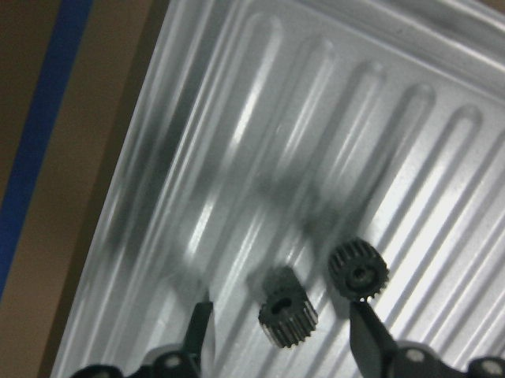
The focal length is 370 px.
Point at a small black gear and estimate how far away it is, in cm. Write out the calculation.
Pixel: (358, 269)
Endpoints: (344, 243), (371, 296)
Size in pixels = √((371 − 344)² + (296 − 243)²) = 59 px
Physical size ≈ 2.3 cm
Distance = focal length × physical size ÷ size in pixels = 370 × 2.3 ÷ 59 = 14.4 cm
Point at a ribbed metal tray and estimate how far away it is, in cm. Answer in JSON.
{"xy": [298, 126], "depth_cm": 13.6}
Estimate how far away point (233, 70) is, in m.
0.130
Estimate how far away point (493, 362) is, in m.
0.101
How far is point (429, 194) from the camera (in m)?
0.144
